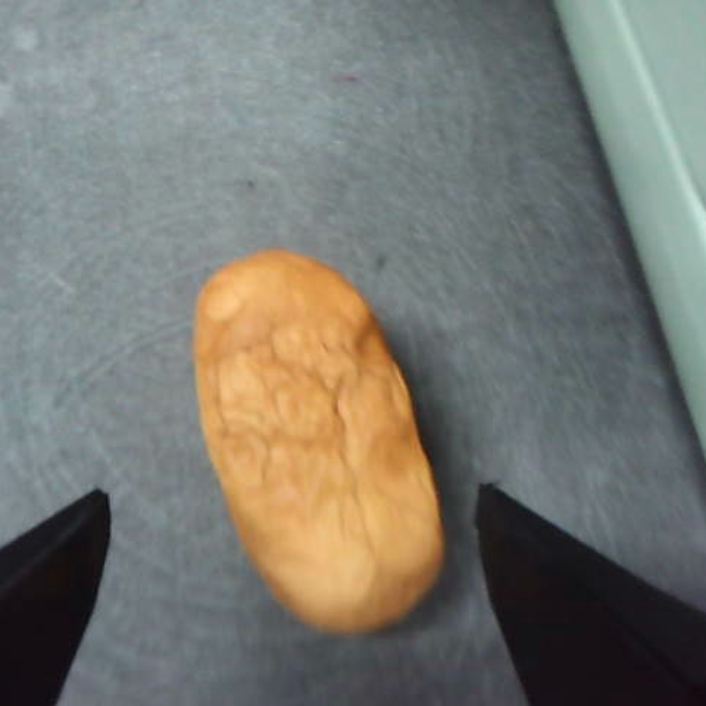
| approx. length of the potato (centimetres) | 9.3 |
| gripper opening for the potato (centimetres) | 4.9 |
